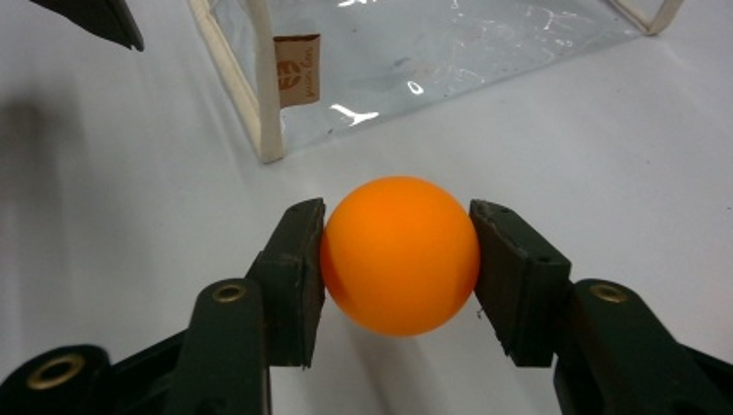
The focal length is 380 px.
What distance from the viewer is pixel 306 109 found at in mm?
188

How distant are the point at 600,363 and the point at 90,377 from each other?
0.241 feet

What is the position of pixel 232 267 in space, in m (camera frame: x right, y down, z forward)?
(-0.052, 0.024, 0.146)

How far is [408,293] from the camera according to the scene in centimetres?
6.8

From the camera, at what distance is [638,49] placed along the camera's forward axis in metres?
0.220

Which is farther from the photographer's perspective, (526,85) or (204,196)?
(526,85)

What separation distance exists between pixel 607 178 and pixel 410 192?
14.1cm

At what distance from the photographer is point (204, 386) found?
4.8 centimetres

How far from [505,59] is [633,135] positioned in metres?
0.077

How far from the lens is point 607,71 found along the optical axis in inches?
8.26

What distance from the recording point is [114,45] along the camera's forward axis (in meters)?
0.208

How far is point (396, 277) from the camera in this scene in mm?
68

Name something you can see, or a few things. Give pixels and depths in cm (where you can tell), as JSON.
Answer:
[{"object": "clear plastic bag", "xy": [414, 52]}, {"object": "small brown label", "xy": [296, 71], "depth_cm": 14.0}]

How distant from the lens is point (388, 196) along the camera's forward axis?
0.077 metres

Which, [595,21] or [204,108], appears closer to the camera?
[204,108]

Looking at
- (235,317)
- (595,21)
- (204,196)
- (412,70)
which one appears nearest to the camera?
(235,317)

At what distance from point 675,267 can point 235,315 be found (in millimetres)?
172

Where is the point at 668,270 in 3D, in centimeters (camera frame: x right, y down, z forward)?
(12.2, 2.6, 15.1)
